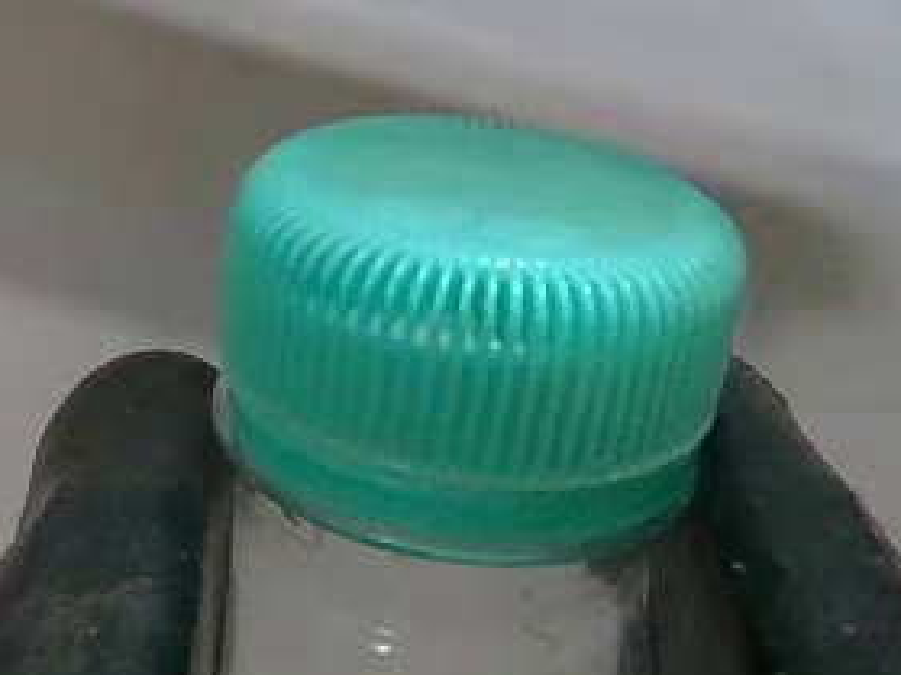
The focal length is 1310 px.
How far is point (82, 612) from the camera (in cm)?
6.4
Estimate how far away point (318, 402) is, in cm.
7.1
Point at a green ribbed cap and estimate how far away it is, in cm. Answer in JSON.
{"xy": [476, 327], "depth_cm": 6.7}
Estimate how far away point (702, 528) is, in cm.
7.4
